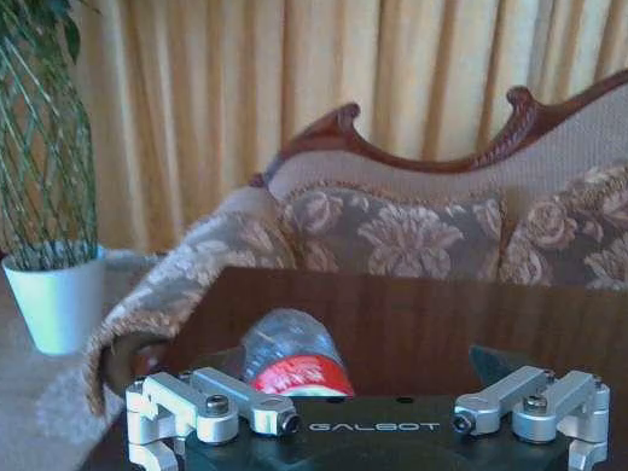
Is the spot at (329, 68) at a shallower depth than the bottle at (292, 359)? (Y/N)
N

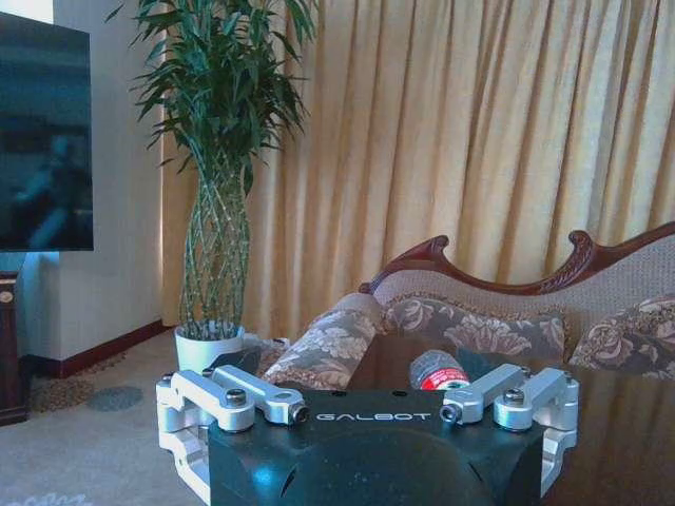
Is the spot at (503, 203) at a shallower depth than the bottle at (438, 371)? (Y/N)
N

